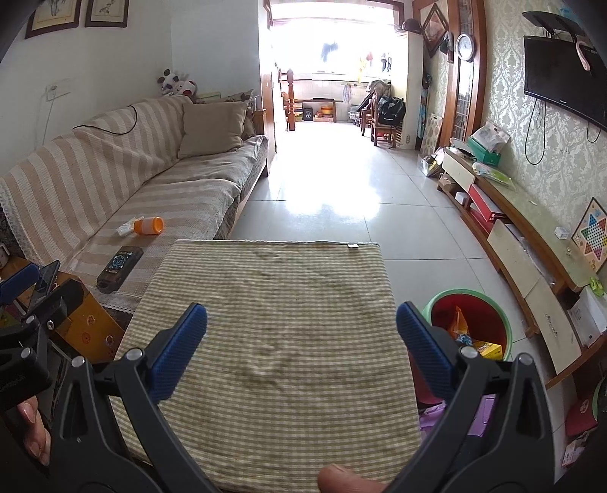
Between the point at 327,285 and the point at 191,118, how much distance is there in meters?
1.579

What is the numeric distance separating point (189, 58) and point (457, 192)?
2.572 meters

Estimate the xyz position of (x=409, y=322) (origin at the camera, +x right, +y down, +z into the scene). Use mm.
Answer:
(50, 40, 96)

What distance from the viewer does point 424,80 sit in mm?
2197

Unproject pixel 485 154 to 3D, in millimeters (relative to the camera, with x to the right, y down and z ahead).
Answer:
(1430, -646, 1313)

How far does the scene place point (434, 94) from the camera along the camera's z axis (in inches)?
85.74

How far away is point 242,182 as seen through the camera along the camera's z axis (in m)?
1.212

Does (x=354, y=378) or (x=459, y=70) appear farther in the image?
(x=459, y=70)

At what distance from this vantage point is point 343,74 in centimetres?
351.5

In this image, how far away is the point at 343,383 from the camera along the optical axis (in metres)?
0.308

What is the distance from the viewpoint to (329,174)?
204.9cm

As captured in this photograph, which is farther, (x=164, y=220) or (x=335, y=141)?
(x=335, y=141)

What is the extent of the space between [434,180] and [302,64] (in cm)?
318.0

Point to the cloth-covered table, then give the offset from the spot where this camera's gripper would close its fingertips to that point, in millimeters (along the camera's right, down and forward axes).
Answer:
[274, 322], offset (-52, 117, 274)

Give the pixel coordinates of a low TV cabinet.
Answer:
(504, 228)

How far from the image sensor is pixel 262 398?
28.8 centimetres

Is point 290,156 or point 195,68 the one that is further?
point 290,156

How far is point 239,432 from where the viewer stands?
240 millimetres

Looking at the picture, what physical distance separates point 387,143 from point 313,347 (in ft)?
10.434
